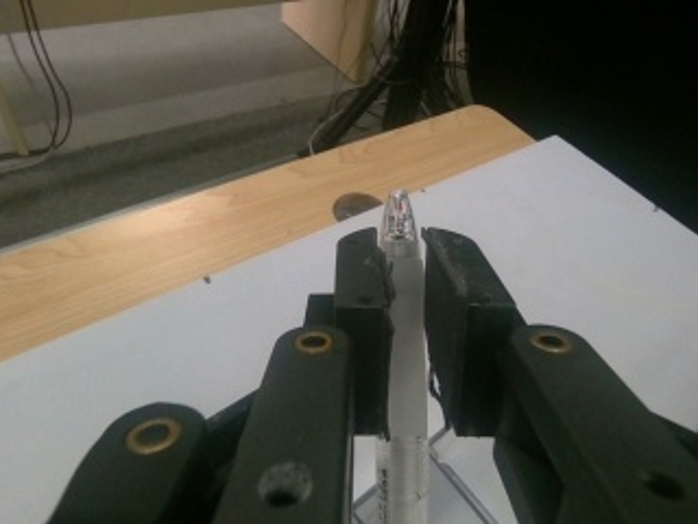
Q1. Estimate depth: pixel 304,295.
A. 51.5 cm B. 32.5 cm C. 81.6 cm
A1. B. 32.5 cm

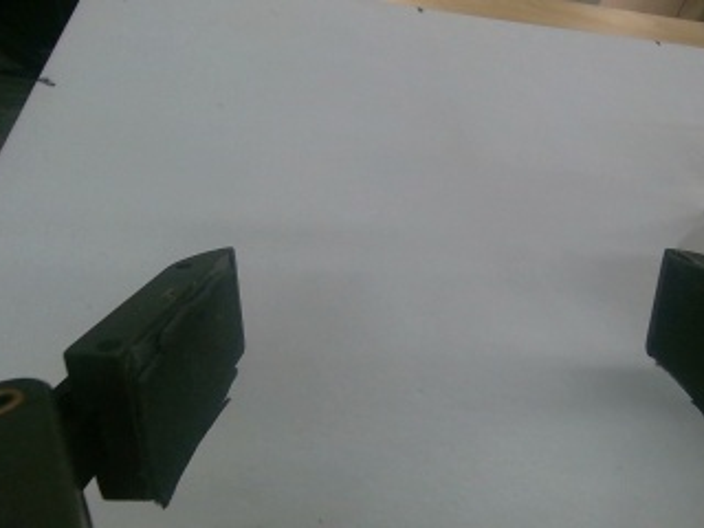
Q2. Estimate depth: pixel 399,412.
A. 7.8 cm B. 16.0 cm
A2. B. 16.0 cm

